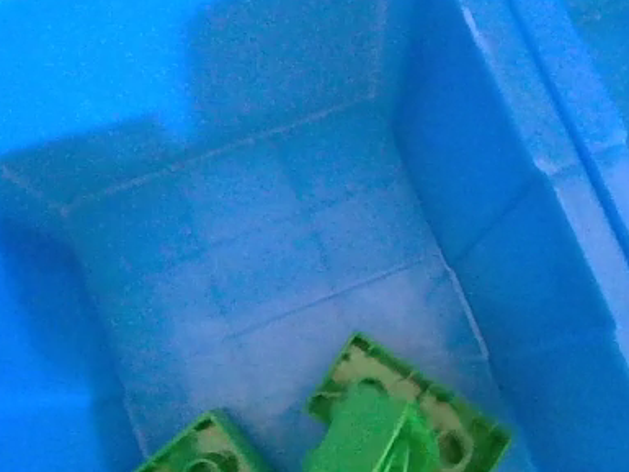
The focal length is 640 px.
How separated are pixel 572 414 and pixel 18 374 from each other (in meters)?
0.14

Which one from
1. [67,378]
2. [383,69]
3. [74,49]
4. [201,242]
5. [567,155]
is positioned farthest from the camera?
[201,242]

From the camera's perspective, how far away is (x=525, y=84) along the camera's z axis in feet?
0.45

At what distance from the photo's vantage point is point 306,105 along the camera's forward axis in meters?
0.23

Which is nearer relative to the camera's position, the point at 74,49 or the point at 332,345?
the point at 74,49

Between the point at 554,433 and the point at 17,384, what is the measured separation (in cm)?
14.9

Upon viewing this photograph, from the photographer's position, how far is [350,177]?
241 millimetres

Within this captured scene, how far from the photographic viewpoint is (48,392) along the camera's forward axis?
180 mm

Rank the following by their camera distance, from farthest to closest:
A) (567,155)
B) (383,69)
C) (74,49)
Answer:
1. (383,69)
2. (74,49)
3. (567,155)

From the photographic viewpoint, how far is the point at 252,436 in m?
0.22

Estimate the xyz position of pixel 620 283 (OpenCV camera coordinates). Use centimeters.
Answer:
(6.3, 1.0, 12.7)

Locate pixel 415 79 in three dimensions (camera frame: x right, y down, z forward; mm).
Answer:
(30, -46, 189)

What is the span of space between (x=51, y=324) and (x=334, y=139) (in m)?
0.11

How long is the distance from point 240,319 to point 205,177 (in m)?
0.05

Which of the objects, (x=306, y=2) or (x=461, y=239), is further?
(x=461, y=239)

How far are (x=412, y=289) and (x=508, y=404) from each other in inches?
2.10

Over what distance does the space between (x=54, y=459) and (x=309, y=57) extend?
13.3 cm

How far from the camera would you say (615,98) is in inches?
9.72

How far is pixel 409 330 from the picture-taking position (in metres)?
0.23

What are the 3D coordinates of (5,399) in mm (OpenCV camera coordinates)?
(-73, 39, 160)

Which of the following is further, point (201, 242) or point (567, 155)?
point (201, 242)

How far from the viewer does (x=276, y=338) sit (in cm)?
23.1

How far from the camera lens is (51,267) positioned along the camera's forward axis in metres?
0.22
